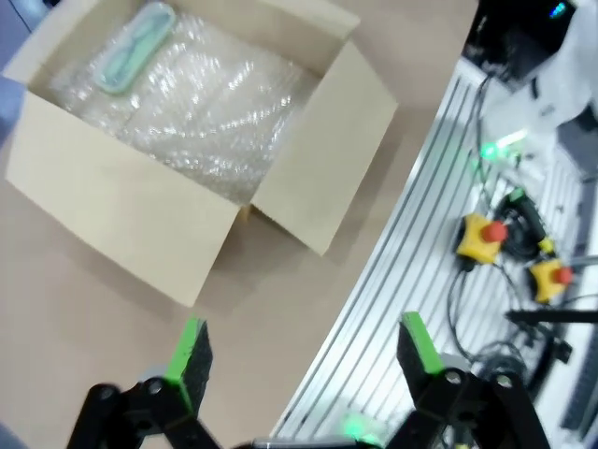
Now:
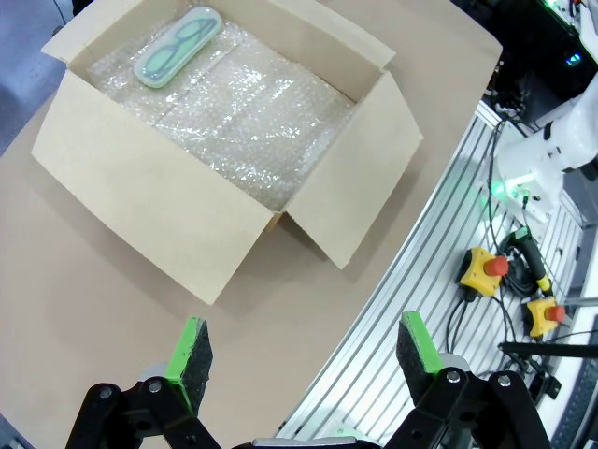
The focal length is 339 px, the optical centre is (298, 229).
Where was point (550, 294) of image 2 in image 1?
[553, 255]
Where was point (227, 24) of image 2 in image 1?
[182, 16]
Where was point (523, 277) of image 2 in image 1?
[524, 240]
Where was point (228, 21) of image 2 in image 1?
[182, 13]
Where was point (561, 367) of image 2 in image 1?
[571, 331]
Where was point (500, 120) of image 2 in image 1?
[484, 79]
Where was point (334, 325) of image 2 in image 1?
[323, 313]
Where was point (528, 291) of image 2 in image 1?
[530, 254]
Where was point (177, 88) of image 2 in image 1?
[138, 90]
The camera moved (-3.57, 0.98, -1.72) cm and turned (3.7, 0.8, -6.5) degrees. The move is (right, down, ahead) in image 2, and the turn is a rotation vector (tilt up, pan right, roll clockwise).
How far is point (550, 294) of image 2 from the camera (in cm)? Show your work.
Match in image 1: (553, 255)
Lens distortion: too large to triangulate
Depth ≈ 66.3 cm
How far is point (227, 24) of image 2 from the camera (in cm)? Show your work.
Match in image 1: (182, 16)
Lens distortion: too large to triangulate
Depth ≈ 47.4 cm
